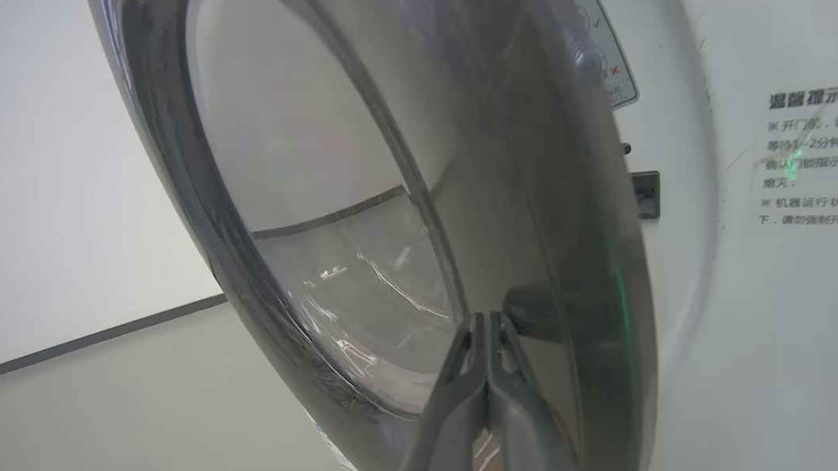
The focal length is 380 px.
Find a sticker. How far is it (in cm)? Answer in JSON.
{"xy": [815, 141], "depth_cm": 11.7}
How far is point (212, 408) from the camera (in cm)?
83.5
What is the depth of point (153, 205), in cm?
115.7
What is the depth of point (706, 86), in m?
0.128
